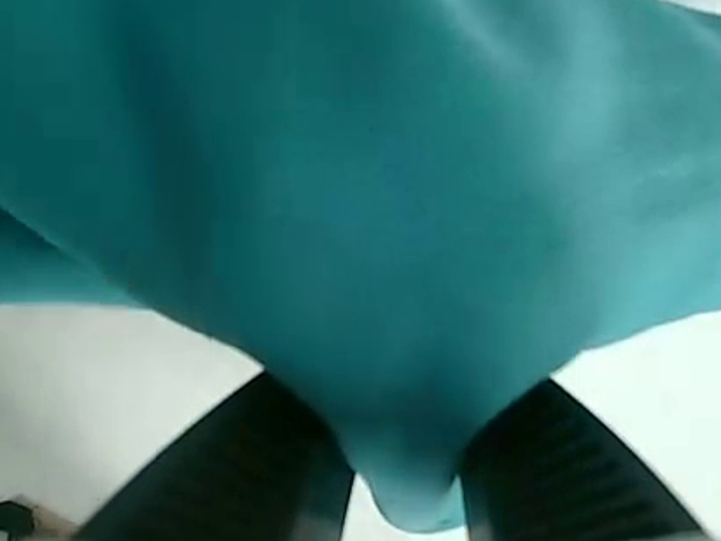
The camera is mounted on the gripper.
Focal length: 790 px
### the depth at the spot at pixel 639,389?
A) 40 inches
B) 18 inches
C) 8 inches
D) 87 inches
C) 8 inches

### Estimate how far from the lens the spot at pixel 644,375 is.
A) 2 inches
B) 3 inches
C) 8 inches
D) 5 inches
C) 8 inches

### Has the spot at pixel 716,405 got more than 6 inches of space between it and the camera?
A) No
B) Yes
B) Yes

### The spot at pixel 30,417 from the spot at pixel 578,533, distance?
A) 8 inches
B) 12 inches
A) 8 inches

